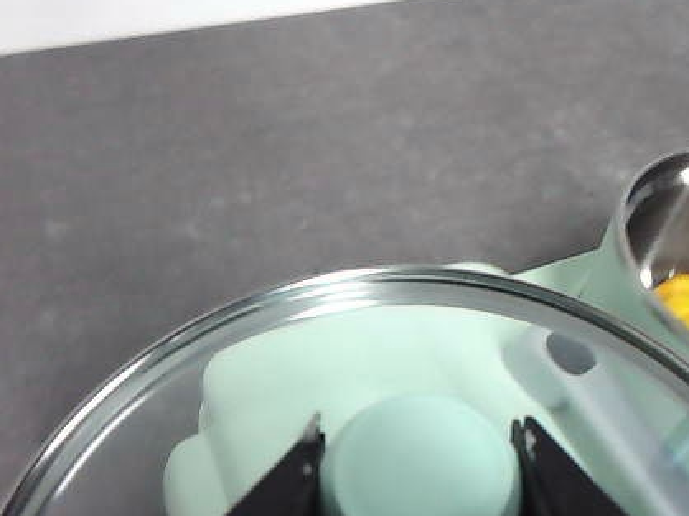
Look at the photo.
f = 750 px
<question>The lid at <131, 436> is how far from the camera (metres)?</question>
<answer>Looks like 0.168 m.</answer>
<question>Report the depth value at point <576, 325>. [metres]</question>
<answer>It's 0.178 m away.</answer>
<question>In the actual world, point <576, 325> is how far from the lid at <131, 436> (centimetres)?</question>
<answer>Roughly 10.5 cm in a straight line.</answer>
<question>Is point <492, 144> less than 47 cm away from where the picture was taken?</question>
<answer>no</answer>
